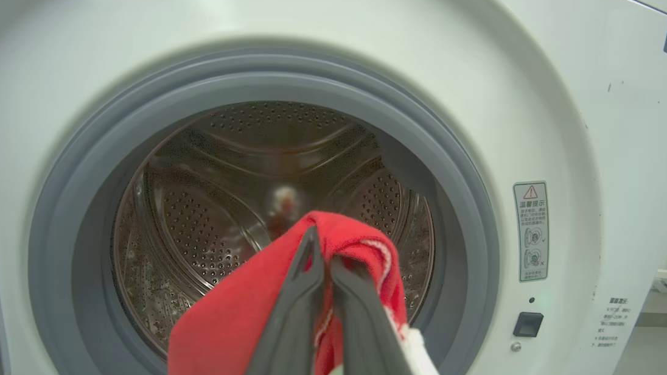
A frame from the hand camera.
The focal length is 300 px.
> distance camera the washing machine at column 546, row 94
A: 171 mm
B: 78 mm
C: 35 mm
A
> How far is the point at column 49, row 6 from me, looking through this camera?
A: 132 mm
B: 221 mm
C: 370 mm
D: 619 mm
A
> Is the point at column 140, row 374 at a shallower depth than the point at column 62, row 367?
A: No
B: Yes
A
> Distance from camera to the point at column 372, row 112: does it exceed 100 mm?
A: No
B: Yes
B
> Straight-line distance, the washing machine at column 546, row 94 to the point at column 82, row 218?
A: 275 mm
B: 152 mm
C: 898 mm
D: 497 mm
A
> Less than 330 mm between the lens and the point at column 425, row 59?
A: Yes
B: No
A
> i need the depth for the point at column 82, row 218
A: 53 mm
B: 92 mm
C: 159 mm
C
